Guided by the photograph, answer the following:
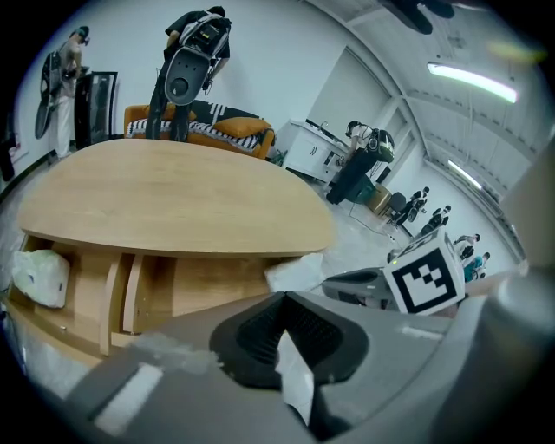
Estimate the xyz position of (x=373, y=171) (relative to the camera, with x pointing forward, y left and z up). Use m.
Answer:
(2.649, -2.268, 1.300)

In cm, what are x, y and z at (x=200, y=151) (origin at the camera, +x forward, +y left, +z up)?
(36.3, 26.3, 24.5)

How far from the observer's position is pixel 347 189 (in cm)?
159.3

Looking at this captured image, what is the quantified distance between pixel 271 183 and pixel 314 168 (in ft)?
5.515

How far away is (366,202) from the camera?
270.8 centimetres

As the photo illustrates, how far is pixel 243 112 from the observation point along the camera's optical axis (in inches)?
53.14

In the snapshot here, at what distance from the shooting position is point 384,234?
74.49 inches

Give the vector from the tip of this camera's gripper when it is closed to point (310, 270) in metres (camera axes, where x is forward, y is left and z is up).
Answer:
(0.116, -0.047, -0.031)

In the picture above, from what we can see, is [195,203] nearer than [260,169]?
Yes

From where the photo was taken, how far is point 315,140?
1.491 metres

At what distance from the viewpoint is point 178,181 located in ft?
0.734

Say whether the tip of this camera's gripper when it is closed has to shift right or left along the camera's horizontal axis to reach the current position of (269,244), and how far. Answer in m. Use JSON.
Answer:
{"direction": "left", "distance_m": 0.026}

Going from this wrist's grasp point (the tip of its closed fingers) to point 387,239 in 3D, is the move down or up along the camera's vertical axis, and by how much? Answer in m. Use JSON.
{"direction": "down", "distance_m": 0.195}

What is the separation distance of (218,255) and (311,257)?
0.534ft

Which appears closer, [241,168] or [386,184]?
[241,168]

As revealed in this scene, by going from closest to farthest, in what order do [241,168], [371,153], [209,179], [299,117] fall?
1. [209,179]
2. [241,168]
3. [371,153]
4. [299,117]

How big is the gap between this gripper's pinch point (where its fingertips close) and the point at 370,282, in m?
0.114

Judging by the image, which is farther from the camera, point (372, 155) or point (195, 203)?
point (372, 155)

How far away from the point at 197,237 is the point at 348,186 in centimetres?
180.3

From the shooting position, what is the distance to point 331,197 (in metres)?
1.747

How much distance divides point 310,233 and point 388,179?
4275 mm

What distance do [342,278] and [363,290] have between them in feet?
0.173

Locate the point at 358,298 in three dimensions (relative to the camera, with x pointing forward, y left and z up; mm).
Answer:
(139, -101, -95)

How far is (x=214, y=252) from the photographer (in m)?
0.165

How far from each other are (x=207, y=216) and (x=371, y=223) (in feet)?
8.089

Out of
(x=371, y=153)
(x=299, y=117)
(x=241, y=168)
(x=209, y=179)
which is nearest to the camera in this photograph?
(x=209, y=179)

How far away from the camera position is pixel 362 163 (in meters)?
1.313
